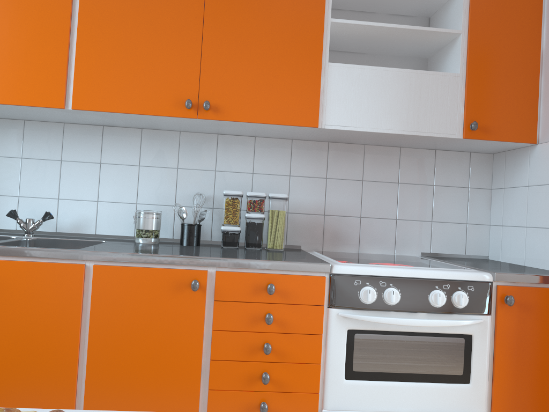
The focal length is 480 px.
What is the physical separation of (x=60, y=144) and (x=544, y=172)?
2226 millimetres

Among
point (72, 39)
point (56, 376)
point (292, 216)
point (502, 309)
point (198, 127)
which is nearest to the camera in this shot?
point (56, 376)

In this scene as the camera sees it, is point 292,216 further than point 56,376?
Yes

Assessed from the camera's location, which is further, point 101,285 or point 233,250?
point 233,250

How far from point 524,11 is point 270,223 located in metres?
1.48

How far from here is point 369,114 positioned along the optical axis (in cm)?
207

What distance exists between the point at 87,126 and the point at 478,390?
6.70ft

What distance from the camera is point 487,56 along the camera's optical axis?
6.91 ft

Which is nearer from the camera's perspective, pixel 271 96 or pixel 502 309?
pixel 502 309

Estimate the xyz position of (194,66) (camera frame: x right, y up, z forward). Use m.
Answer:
(-0.28, 0.57, 2.01)

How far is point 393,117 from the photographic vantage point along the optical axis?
81.9 inches

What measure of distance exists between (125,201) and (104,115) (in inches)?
18.3

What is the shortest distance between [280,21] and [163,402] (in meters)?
1.58

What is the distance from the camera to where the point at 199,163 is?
2.36 metres

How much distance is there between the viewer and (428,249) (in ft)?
8.00

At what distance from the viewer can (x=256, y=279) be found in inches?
66.8

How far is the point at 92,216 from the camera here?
7.59 ft

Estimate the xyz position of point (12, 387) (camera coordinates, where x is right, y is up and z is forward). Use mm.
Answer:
(-848, -637, 1624)

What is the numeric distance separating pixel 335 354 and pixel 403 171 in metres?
1.11

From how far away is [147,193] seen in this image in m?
2.34

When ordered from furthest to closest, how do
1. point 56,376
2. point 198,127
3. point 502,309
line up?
point 198,127 → point 502,309 → point 56,376

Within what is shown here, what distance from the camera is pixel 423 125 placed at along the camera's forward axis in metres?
2.09

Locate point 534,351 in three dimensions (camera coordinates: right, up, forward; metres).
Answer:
(1.02, -0.56, 1.77)
